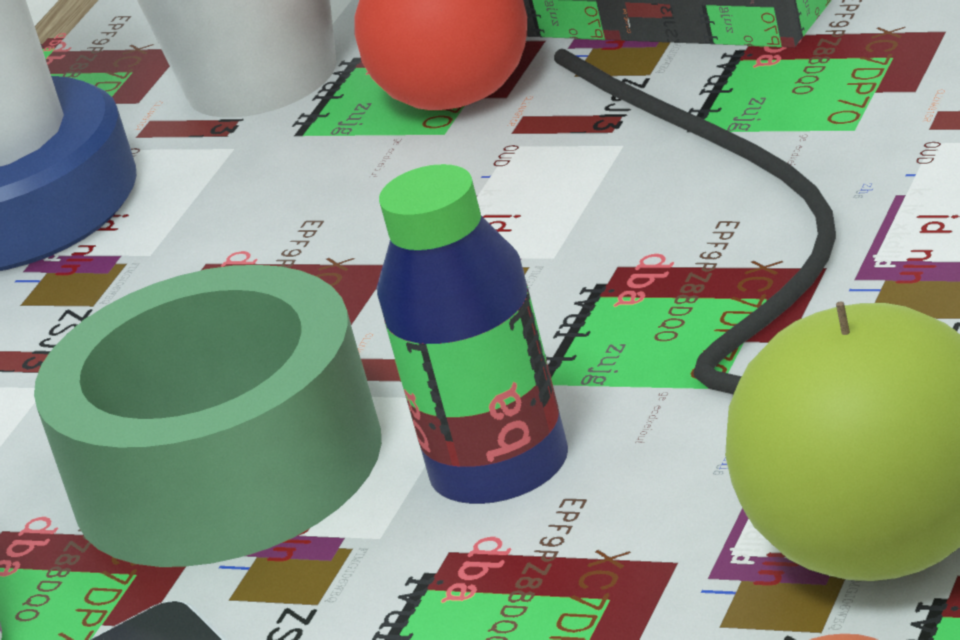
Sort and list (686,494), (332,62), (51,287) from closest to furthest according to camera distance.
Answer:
1. (686,494)
2. (51,287)
3. (332,62)

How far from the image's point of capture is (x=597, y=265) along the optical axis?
47.23 inches

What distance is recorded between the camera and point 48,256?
1296 mm

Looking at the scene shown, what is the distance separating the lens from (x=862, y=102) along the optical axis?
125.7 cm

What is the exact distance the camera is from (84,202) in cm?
129.4

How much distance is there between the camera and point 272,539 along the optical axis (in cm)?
109.4

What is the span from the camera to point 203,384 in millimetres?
1166

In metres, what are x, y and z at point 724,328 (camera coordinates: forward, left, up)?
(1.145, -0.083, -0.003)

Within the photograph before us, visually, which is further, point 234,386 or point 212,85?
point 212,85

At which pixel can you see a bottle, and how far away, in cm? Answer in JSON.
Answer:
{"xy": [466, 342], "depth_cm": 105.6}

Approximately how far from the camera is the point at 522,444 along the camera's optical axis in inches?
42.51

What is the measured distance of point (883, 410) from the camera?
961 millimetres

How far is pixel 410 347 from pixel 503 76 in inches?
10.56

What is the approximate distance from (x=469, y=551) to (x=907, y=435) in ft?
0.558

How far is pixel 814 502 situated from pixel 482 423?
14.2 centimetres

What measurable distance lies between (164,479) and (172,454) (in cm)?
1.1

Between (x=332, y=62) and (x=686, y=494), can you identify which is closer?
(x=686, y=494)

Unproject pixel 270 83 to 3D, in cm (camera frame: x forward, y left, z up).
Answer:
(135.2, 8.4, 9.5)
